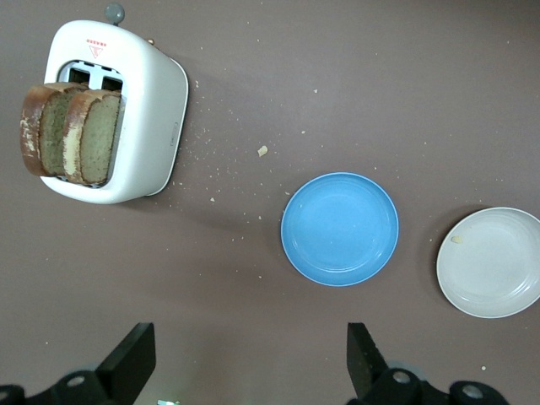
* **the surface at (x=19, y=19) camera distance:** 54 centimetres.
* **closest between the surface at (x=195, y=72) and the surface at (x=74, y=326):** The surface at (x=195, y=72).
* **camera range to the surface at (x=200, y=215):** 58 centimetres.
